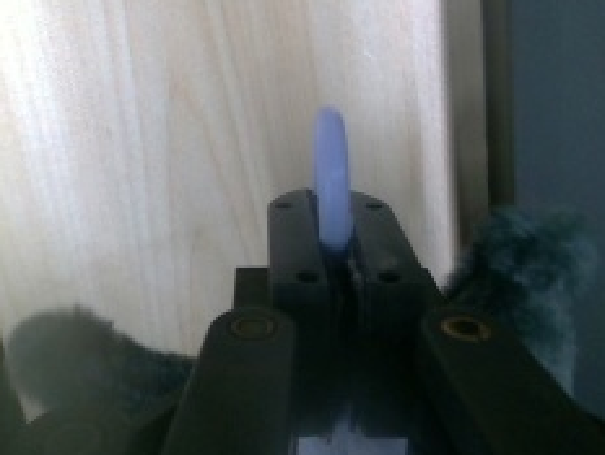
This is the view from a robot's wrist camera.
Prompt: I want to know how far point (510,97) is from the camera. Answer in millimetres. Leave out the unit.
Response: 138

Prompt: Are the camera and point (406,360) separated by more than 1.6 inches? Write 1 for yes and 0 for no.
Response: 1

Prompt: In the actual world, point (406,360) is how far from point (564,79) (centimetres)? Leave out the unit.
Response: 9.1

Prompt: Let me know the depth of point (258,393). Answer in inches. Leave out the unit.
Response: 2.4

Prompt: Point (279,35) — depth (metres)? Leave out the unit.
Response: 0.139

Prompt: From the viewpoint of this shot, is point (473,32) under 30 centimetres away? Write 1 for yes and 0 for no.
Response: 1

